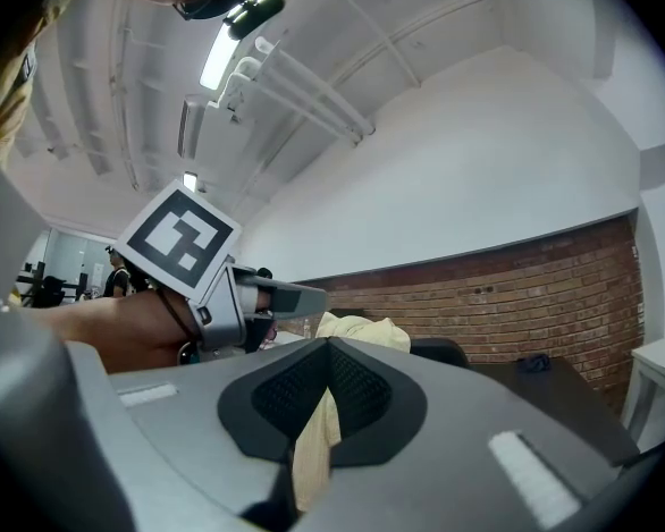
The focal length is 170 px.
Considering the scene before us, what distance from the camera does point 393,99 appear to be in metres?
1.256

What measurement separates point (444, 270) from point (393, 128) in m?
1.324

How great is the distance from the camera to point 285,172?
7.862 feet

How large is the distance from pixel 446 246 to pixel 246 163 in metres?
2.825

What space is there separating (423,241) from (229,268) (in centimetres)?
115.2

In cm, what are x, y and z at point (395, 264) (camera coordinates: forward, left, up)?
(116.7, -44.3, 0.5)

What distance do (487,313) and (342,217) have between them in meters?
1.380

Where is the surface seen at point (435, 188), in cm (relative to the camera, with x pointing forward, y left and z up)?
(98.9, -69.6, 51.3)

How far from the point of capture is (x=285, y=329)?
7.924ft

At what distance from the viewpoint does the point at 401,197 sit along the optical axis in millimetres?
1172

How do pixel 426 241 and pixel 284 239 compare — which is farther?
pixel 284 239

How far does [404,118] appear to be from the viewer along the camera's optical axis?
1167 millimetres

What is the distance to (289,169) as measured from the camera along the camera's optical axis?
7.647 ft

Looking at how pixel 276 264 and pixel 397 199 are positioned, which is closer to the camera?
pixel 397 199

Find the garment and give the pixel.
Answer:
(365,334)

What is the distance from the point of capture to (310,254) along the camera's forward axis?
190.1cm

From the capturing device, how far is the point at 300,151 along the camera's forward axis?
78.50 inches
